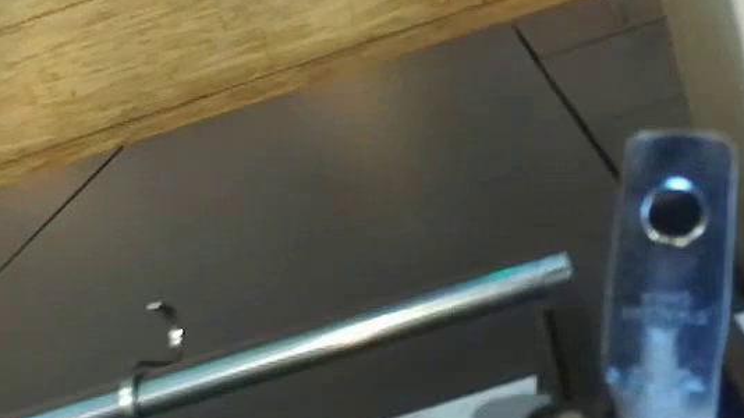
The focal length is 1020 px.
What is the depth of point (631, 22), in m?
0.844
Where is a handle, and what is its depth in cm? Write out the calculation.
Pixel: (672, 305)
Endpoints: (603, 338), (726, 347)
Size in pixels = sqrt((726 - 603)^2 + (347 - 338)^2) = 123 px
Actual size: about 1.8 cm
Distance = focal length * actual size / size in pixels = 1020 * 1.8 / 123 = 14.9 cm
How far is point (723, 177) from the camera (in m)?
0.150
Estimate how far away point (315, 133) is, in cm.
82.4
